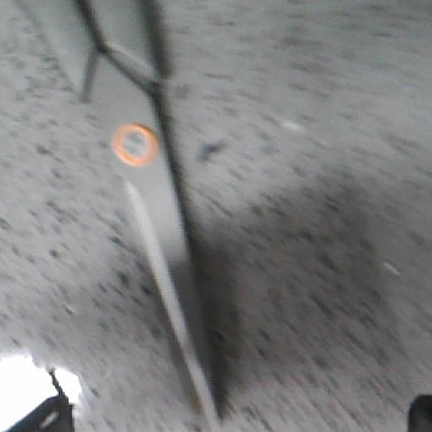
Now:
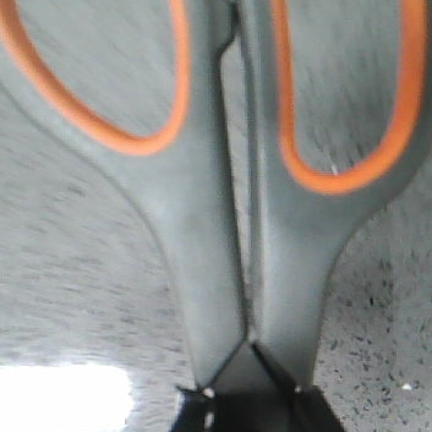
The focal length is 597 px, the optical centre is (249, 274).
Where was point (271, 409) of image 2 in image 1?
moved
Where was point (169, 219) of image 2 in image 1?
moved
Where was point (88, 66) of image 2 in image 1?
out of view
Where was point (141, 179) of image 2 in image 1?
moved
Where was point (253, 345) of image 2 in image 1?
moved
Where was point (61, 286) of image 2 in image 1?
out of view
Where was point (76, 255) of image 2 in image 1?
out of view
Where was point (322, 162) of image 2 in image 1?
out of view
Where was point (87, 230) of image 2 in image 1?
out of view
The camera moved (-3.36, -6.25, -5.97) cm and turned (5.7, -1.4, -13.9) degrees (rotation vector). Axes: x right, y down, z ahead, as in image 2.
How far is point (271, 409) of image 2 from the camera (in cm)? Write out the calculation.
In image 1: it moved, so can't triangulate
Estimated depth ~ 11.4 cm
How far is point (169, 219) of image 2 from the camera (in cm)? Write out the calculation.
In image 1: it moved, so can't triangulate
Estimated depth ~ 10.1 cm
